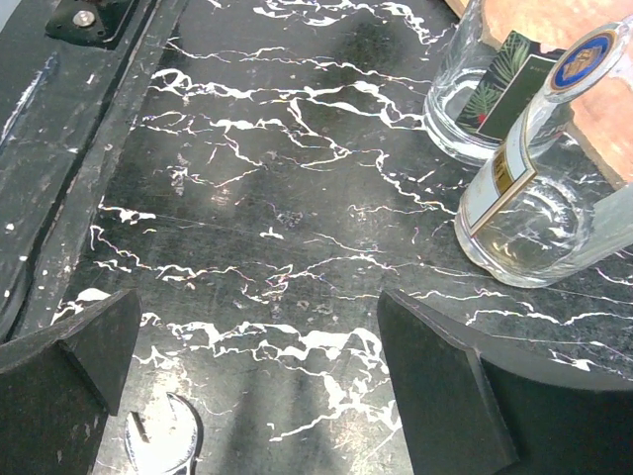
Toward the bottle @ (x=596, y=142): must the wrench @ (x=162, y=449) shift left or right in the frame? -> right
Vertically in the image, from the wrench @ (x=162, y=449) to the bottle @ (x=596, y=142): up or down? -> up
